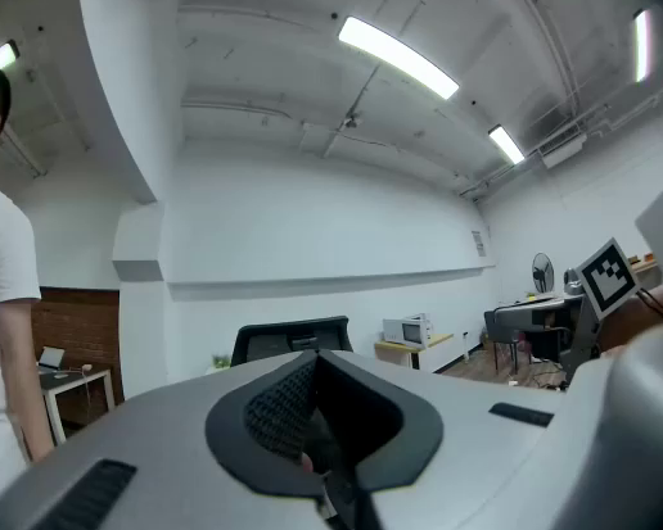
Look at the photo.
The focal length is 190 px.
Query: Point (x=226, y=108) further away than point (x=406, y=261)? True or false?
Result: False
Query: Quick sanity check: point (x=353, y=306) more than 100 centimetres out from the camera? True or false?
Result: True
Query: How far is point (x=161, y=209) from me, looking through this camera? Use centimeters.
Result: 124 centimetres
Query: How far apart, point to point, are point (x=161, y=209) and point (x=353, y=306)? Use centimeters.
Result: 211 centimetres
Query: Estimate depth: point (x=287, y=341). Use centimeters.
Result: 44 centimetres
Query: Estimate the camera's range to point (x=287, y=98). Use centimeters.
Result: 169 centimetres
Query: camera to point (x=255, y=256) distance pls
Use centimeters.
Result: 168 centimetres
